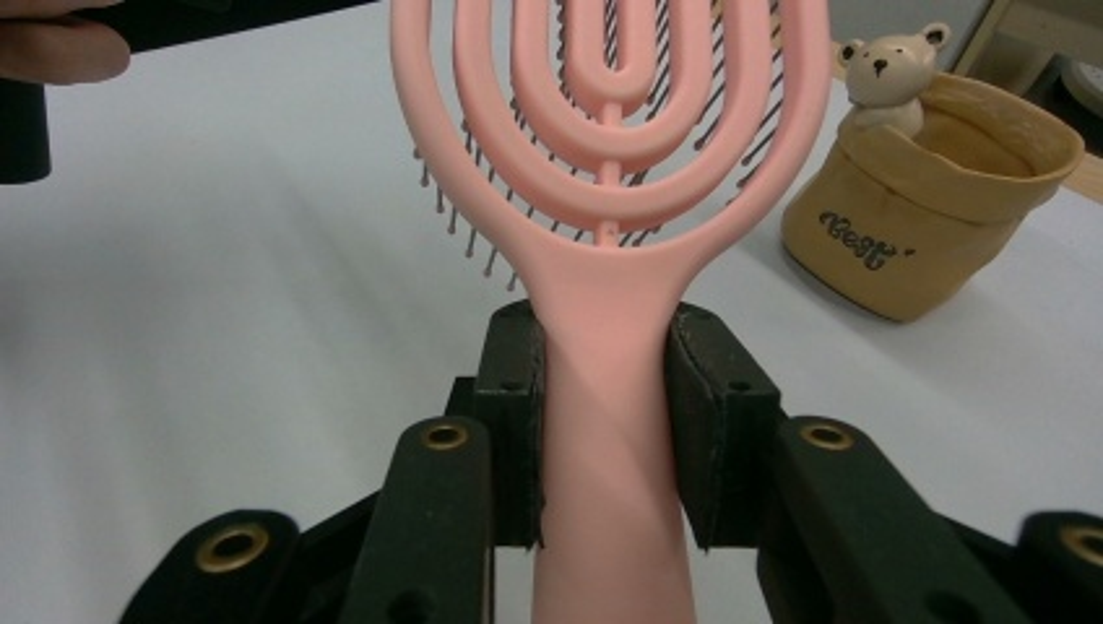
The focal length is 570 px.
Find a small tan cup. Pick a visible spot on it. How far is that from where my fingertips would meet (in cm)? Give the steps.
Where the fingertips would meet: pixel (595, 344), depth: about 11.2 cm
Small tan cup: pixel (906, 214), depth: about 21.1 cm
Ahead = object depth - fingertip depth = 21.1 - 11.2 = 9.9 cm
Right of the fingertips: about 12.5 cm
Down from the fingertips: about -4.3 cm
Total distance = sqrt(ahead^2 + right^2 + down^2) = sqrt(9.9^2 + 12.5^2 + (-4.3)^2) = 16.5 cm
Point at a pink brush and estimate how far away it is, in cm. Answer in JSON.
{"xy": [607, 287], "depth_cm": 8.9}
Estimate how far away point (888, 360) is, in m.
0.234
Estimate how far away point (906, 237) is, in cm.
21.5
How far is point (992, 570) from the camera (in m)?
0.061
